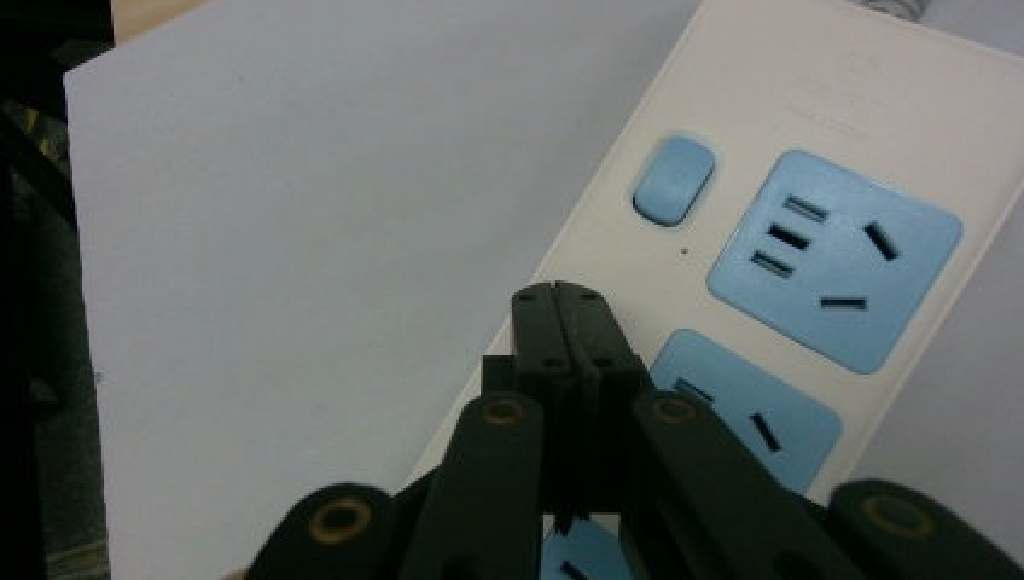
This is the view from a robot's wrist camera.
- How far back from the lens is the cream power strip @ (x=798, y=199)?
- 10 centimetres.
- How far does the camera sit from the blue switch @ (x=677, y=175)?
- 11 centimetres.
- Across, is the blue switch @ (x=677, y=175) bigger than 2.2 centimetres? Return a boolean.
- False
